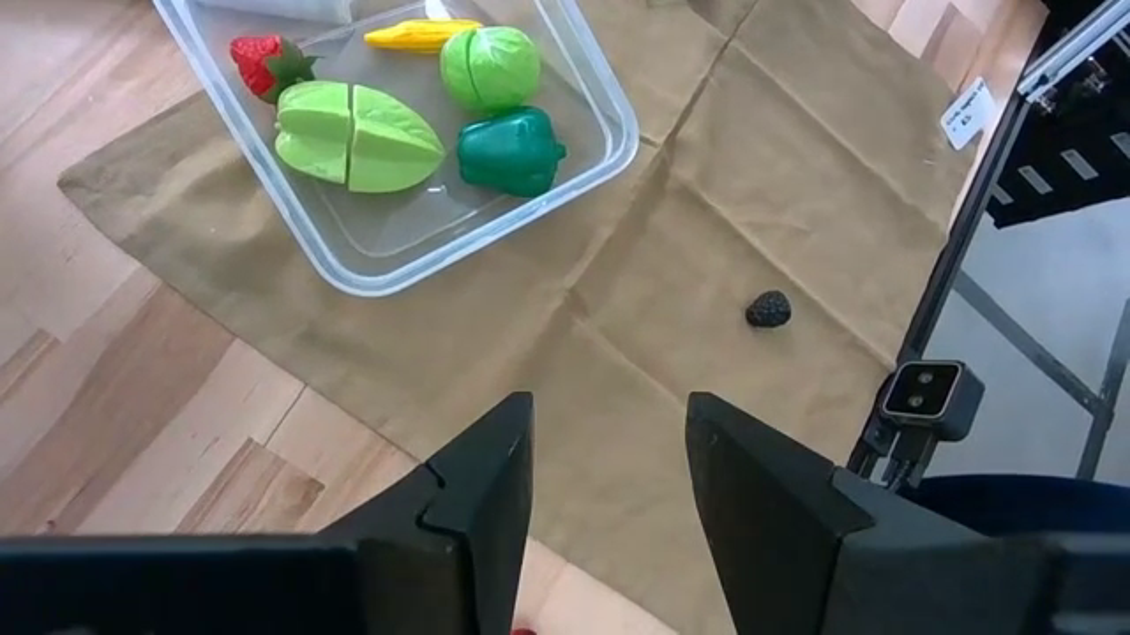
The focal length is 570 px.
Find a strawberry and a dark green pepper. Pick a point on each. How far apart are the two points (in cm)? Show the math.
Strawberry: at (262, 62), depth ≈ 26.6 cm
Dark green pepper: at (509, 149), depth ≈ 29.5 cm
Gap across the image ≈ 11.8 cm
Depth gap = 29.5 - 26.6 = 2.9 cm
Total distance = √(gap across the image² + depth gap²) = √(11.8² + 2.9²) = 12.2 cm
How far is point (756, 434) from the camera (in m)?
0.09
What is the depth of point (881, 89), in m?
0.44
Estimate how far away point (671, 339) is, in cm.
35.3
